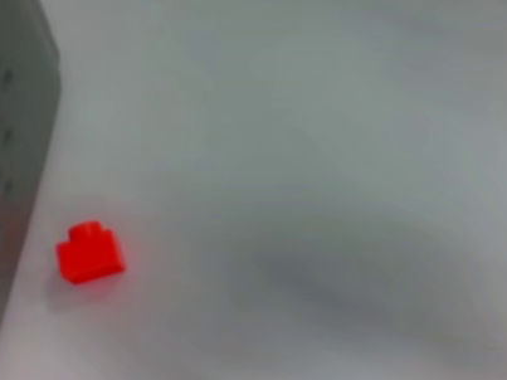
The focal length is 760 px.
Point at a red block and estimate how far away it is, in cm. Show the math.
Location: (89, 251)
Endpoints: (57, 260), (120, 242)
Apparent size = √((120 - 57)² + (260 - 242)²) = 66 px
Real size ≈ 1.7 cm
Distance from the camera = focal length · real size / apparent size = 760 · 1.7 / 66 = 19.6 cm
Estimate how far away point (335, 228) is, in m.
0.218
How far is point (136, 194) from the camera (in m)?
0.223
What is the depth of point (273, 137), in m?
0.226
